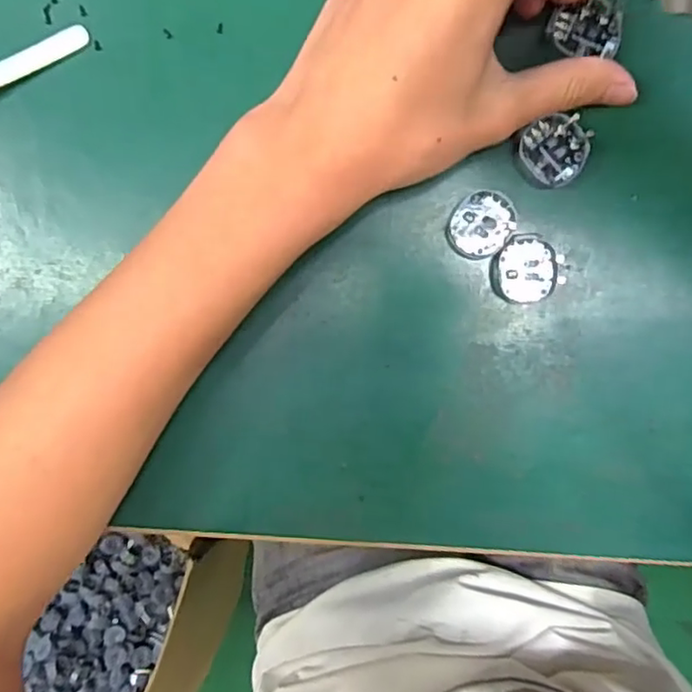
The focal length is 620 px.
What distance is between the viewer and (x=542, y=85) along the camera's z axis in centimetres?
23.2

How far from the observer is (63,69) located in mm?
269

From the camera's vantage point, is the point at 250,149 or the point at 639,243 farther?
the point at 639,243

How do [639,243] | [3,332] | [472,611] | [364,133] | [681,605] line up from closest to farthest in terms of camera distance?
[364,133] < [639,243] < [3,332] < [472,611] < [681,605]

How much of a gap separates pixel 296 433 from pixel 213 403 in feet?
0.132

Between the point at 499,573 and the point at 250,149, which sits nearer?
the point at 250,149

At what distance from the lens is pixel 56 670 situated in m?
0.801

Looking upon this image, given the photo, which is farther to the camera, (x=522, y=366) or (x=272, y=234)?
(x=522, y=366)

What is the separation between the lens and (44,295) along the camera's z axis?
283 millimetres

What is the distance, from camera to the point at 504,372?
267 mm

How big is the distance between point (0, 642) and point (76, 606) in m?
0.675

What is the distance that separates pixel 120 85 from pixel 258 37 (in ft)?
0.210

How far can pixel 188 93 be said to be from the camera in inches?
10.60

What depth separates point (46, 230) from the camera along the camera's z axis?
280 mm

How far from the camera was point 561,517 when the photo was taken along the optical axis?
0.273 meters

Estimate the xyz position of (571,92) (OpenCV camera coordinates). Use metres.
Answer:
(0.086, -0.097, 0.237)

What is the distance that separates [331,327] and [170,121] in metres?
0.114

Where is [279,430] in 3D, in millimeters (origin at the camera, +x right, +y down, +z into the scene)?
(-30, 38, 280)

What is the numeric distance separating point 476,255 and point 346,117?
8.3cm

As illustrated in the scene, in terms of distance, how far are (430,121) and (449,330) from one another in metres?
0.090

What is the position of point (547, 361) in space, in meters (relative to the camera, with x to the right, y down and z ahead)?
(0.087, 0.007, 0.266)

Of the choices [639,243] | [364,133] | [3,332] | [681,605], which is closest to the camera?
[364,133]

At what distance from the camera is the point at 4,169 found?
278 mm
